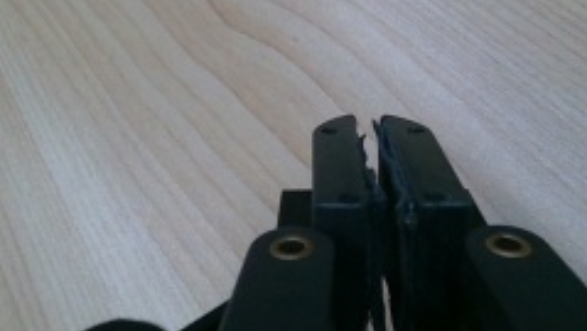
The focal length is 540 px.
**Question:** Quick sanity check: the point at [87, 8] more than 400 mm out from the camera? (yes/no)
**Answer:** no

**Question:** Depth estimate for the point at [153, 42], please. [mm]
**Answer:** The camera is 173 mm from the point at [153, 42].

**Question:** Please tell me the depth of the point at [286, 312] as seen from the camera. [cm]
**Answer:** Estimated at 5.9 cm.

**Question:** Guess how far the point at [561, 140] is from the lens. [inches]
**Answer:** Roughly 5.2 in.

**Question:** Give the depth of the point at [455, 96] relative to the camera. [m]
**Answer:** Looks like 0.142 m.

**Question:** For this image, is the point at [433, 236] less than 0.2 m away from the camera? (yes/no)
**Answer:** yes

